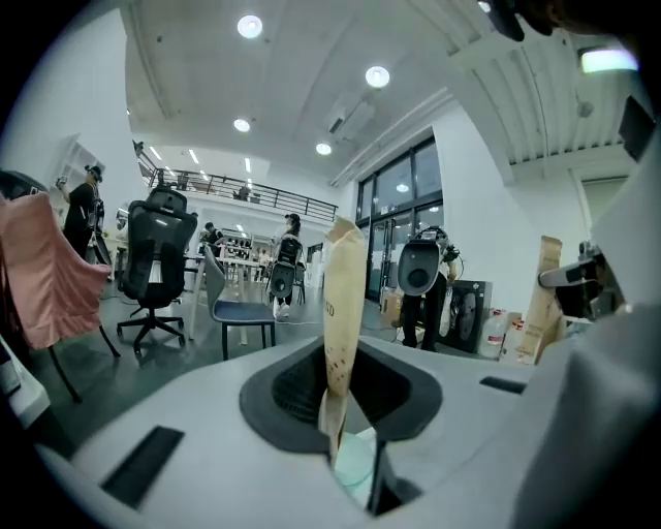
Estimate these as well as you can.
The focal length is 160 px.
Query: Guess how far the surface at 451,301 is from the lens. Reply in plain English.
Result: Roughly 1.57 m.
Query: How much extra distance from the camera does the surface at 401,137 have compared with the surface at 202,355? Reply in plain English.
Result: About 2.49 m further away.
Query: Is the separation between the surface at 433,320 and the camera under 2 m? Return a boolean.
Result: true
